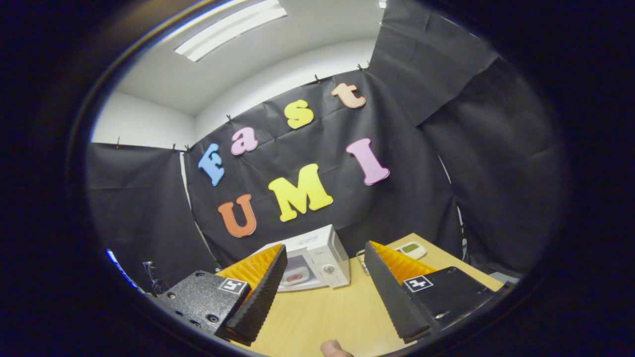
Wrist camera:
What's the straight distance from pixel column 266, row 186 over to the pale plate at column 296, row 276?
A) 371mm B) 637mm C) 1092mm D) 1873mm
B
Along the viewing direction, how far away is the pale plate at column 296, row 276?
A) 1307mm B) 605mm
B
What's the range from the camera to pixel column 266, row 186?
A) 982mm B) 604mm C) 1597mm
A
Tell me which of pixel column 354, row 240 and pixel column 192, row 201 sits nearer to the lens.
A) pixel column 354, row 240 B) pixel column 192, row 201
A
please estimate depth for pixel column 224, row 207
A) 2167mm B) 1466mm C) 992mm
C
